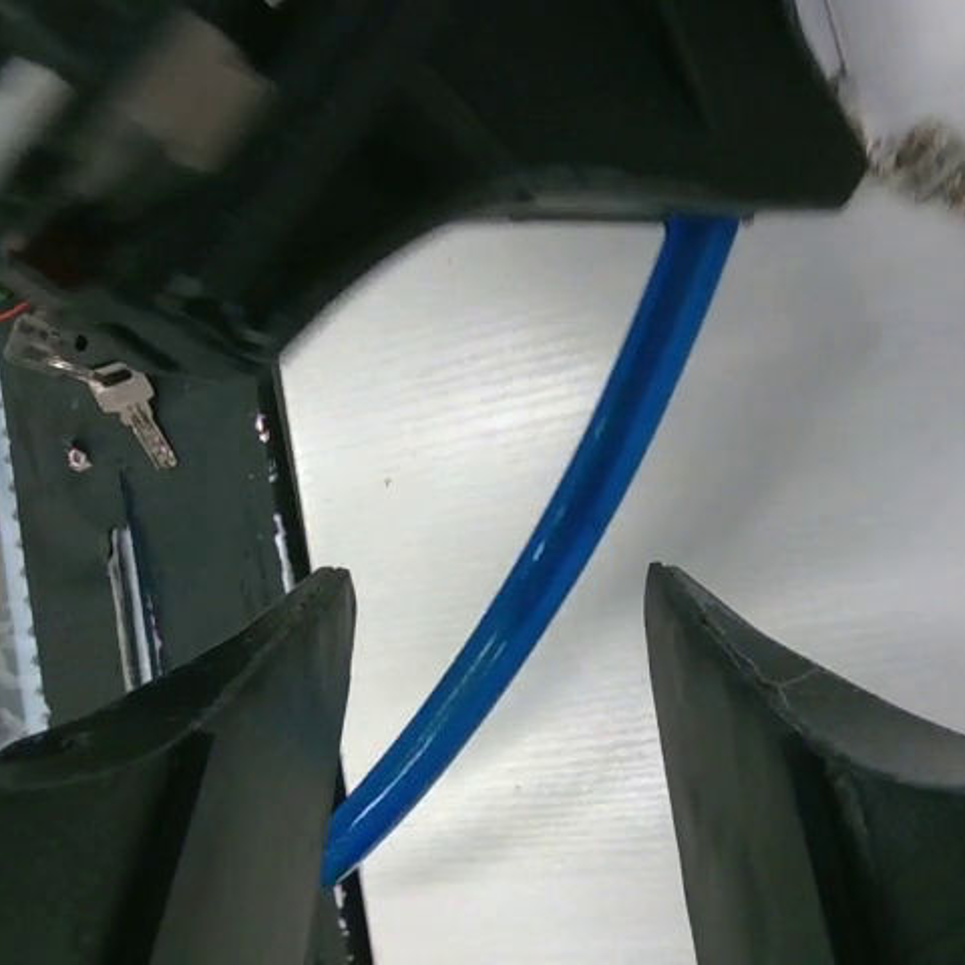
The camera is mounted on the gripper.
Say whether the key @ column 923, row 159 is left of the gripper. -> No.
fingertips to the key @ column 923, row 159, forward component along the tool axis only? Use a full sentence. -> The gripper's remaining advance to be level with the key @ column 923, row 159 is 116 mm.
